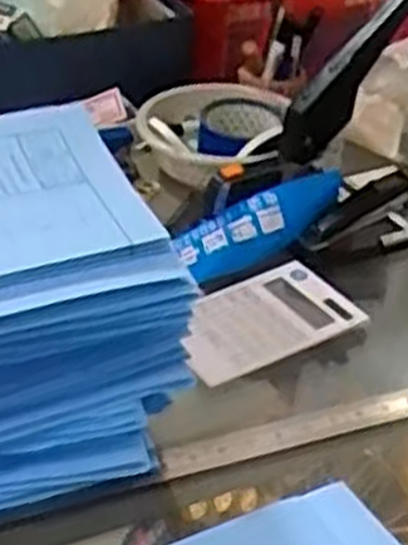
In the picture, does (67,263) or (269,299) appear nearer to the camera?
(67,263)

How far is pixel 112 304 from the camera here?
24.88 inches

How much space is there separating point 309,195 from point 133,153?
22.9 cm

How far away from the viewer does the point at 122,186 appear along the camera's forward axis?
69.2 centimetres

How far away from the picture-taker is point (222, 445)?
2.531 feet

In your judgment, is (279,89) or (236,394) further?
(279,89)

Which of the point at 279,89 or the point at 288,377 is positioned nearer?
the point at 288,377

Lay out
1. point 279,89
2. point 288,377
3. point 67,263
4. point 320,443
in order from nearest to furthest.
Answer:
point 67,263 → point 320,443 → point 288,377 → point 279,89

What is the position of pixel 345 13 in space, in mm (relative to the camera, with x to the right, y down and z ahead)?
(181, -335, 1301)

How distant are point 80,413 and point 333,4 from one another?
2.571 ft

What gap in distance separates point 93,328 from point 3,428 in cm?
10.8

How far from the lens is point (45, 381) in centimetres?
66.8

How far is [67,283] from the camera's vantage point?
0.621 meters

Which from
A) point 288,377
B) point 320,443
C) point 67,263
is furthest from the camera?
point 288,377

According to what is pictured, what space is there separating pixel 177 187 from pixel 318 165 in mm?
167

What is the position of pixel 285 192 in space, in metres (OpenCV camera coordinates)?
(0.081, -0.079, 0.978)

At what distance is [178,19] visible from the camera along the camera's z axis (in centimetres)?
122.0

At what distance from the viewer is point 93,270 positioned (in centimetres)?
63.2

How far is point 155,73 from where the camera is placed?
126.4 centimetres

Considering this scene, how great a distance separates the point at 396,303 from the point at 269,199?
844mm

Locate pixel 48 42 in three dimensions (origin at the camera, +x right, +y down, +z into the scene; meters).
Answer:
(-0.188, -0.275, 1.154)

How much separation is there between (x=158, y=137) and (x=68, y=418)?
47.6 centimetres

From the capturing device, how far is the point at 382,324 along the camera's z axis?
1.788 meters
